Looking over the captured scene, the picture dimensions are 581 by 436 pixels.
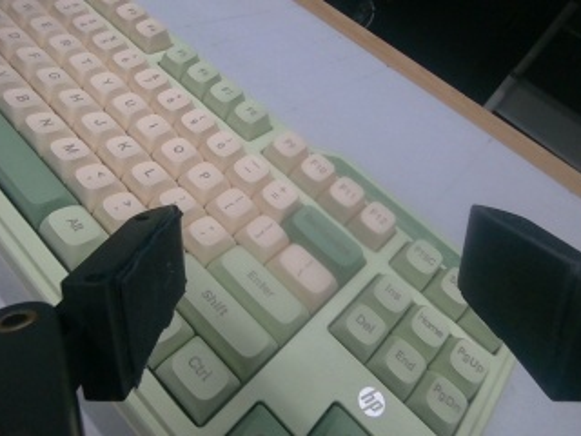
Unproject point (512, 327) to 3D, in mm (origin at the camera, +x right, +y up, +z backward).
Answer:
(47, -23, -82)

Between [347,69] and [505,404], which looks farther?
[347,69]

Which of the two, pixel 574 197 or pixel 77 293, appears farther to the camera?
pixel 574 197

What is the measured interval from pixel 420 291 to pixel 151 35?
0.656 ft

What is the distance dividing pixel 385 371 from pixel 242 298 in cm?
6.0

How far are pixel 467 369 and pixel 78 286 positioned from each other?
14.1 cm

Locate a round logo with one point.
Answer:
(371, 400)

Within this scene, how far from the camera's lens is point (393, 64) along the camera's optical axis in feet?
1.364

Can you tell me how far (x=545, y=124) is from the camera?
54.27 inches

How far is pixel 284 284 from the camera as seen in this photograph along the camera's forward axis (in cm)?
15.8

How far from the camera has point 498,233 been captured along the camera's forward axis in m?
0.087

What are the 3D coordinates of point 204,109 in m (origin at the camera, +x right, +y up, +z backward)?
(-0.045, 0.057, -0.207)

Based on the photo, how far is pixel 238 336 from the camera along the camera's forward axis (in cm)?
13.6

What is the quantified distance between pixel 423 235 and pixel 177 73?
0.518 feet

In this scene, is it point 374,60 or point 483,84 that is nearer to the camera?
point 374,60

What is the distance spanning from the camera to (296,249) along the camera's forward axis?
0.164 metres

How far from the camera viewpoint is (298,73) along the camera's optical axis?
0.323m

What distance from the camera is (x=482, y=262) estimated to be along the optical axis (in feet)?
0.301
